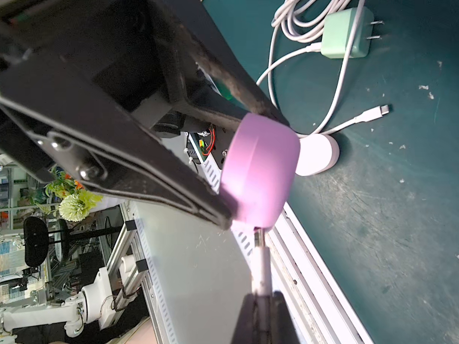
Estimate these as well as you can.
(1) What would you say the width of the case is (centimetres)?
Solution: 2.5
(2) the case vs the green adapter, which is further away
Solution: green adapter
